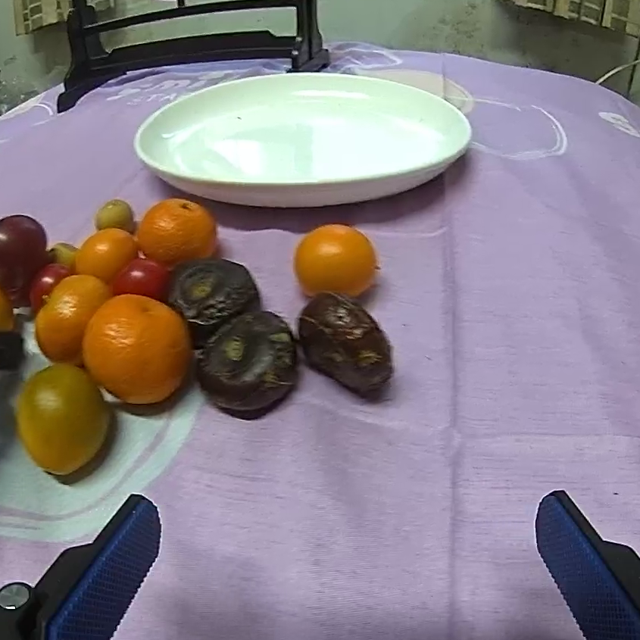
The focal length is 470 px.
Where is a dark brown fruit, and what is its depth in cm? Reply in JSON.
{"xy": [341, 336], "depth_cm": 16.8}
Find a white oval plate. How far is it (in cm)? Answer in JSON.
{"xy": [273, 141], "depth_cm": 34.9}
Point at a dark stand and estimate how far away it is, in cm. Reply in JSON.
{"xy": [92, 66], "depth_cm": 50.7}
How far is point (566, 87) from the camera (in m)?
0.485
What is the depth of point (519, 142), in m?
0.356
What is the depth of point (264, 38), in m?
0.473
